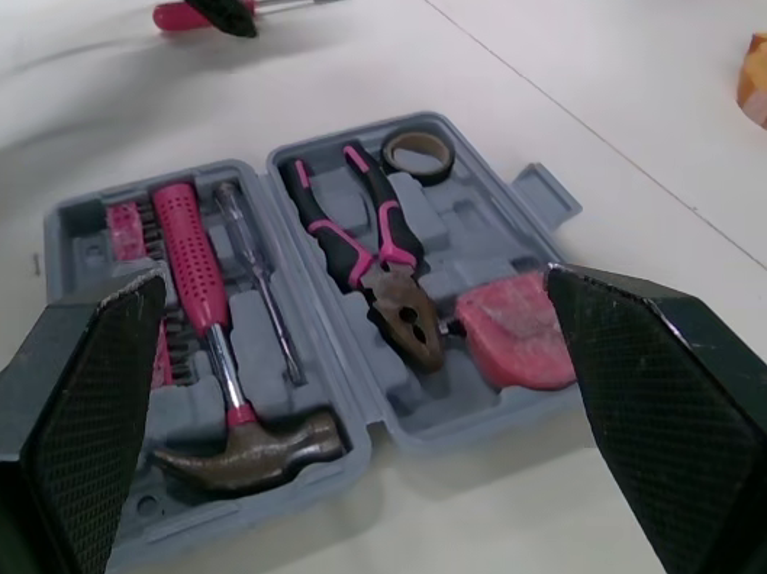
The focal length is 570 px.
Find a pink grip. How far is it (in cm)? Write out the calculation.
Location: (200, 289)
Opposite edges: (171, 266), (212, 253)
Apparent size = sqrt((212 - 171)^2 + (266 - 253)^2) = 43 px
Physical size ≈ 2.2 cm
Depth = focal length * physical size / apparent size = 570 * 2.2 / 43 = 29.2 cm
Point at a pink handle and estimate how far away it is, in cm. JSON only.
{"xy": [171, 15], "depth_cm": 46.9}
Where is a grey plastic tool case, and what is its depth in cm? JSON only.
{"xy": [484, 228], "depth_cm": 30.6}
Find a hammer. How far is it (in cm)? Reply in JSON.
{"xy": [258, 460], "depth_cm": 22.0}
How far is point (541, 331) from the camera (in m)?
0.248
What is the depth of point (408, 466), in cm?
22.7
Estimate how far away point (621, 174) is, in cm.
35.0
